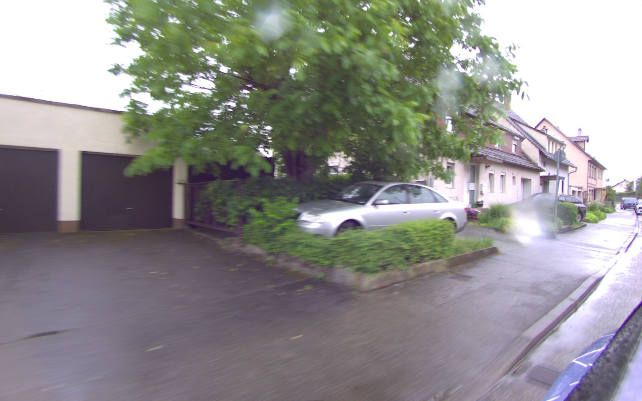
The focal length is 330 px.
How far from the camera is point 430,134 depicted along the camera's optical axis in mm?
9453

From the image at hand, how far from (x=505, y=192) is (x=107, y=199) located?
18.4 meters

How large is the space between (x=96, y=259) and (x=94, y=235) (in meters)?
3.00

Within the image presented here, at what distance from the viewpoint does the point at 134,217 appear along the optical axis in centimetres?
1005

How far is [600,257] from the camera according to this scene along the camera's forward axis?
8.19m

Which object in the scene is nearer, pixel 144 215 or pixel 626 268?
pixel 626 268

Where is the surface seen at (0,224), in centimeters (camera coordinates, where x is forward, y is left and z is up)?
(830, 791, -67)

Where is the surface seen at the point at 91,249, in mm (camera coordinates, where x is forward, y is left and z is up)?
(6979, 4740, -1078)

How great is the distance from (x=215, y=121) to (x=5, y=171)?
6.04m

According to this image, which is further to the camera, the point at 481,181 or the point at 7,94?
the point at 481,181

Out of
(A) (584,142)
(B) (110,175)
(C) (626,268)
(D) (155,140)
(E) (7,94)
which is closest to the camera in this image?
(D) (155,140)

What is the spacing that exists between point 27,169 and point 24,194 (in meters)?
0.64

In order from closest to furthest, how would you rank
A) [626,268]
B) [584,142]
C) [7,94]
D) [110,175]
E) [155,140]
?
[155,140]
[626,268]
[7,94]
[110,175]
[584,142]

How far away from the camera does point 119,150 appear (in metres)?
9.60

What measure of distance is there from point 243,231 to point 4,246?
196 inches

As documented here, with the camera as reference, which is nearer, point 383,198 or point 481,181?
point 383,198

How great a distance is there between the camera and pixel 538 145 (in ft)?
74.8

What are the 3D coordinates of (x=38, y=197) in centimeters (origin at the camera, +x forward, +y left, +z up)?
(871, 730, -3)

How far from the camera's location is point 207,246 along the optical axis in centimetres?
769

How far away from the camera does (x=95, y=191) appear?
9.47 m

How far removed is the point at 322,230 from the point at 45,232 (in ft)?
25.4

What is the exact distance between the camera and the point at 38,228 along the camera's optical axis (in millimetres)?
8713

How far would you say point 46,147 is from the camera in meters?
8.68
